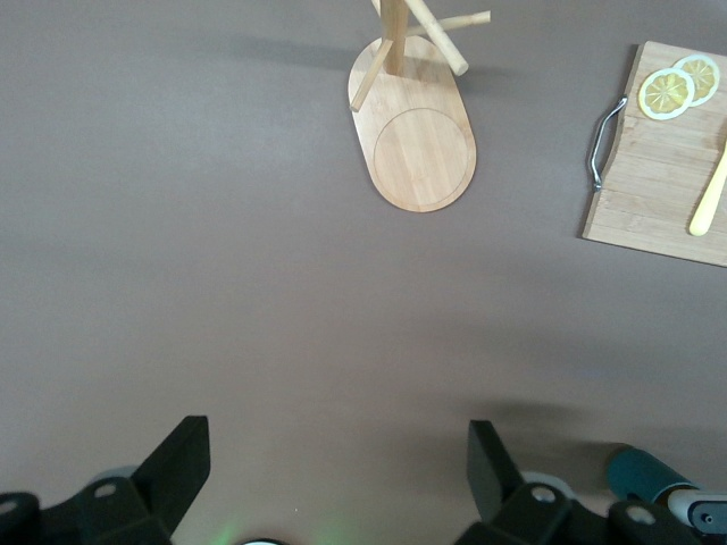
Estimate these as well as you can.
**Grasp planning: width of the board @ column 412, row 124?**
~13.5 centimetres

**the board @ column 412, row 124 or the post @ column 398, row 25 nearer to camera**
the post

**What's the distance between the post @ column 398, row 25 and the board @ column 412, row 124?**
~17.5 centimetres

